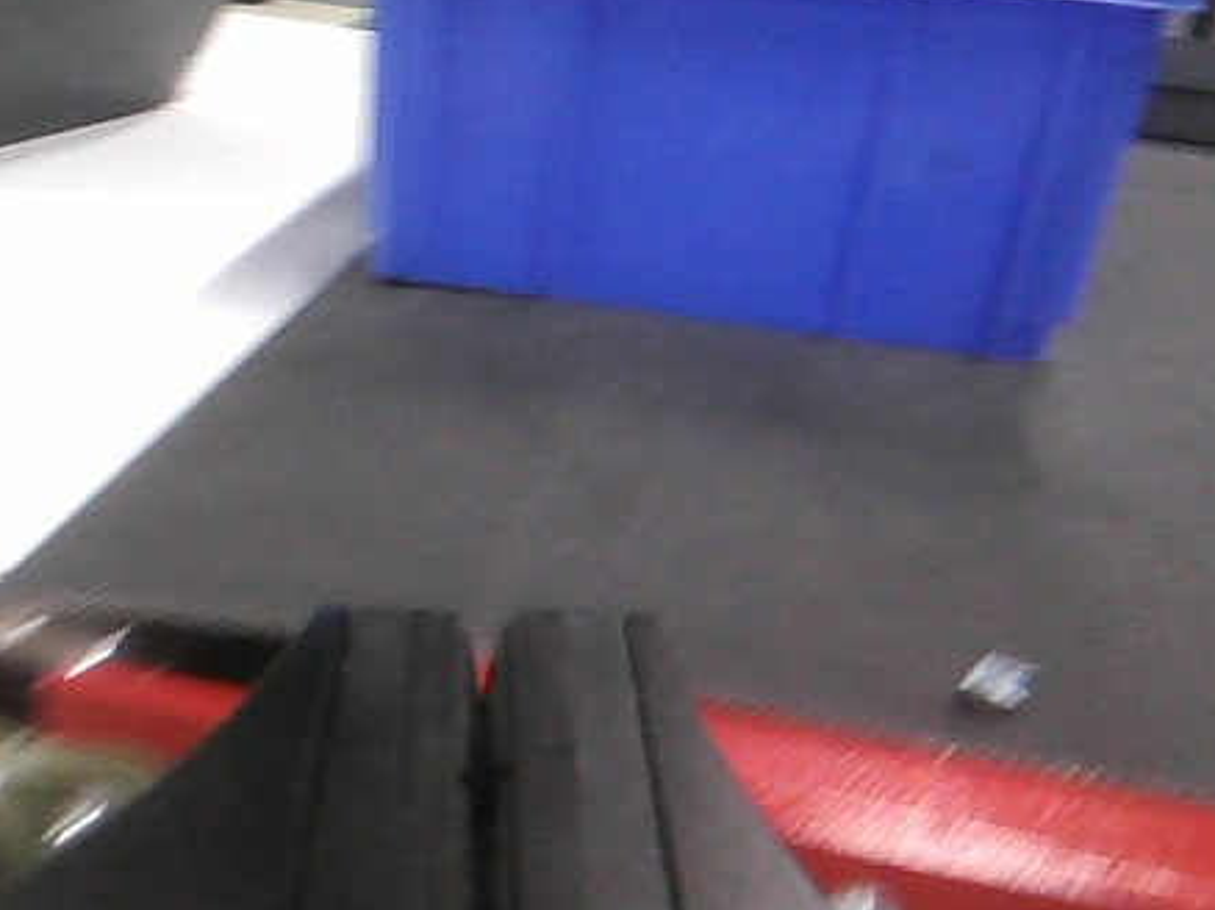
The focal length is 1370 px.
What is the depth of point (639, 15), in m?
0.58
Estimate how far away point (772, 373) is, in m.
0.58
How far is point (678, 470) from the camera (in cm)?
48.9
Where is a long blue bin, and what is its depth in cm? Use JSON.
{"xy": [711, 98], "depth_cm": 58.9}
